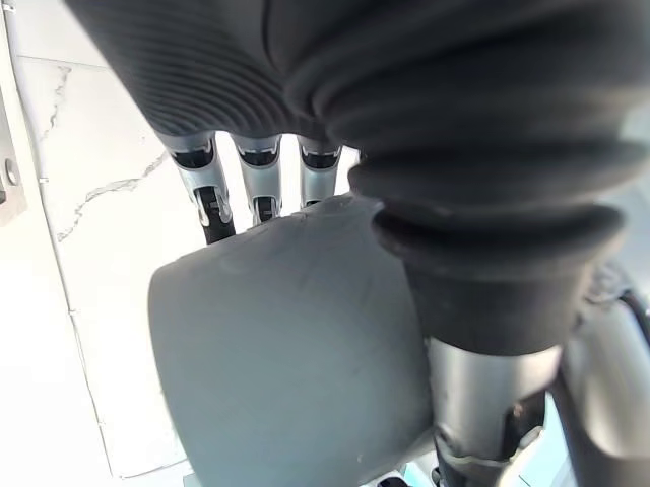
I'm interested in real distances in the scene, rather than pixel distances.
Operator: Checking: how far is pixel (383, 377) from pixel (26, 208)? Round it.
Robot: It's about 0.54 metres.
Operator: Let me know the depth of pixel (125, 385). Round it.
Robot: It's 0.59 metres away.
Operator: hey which is further back, pixel (300, 256) or pixel (500, 129)
Robot: I think pixel (300, 256).
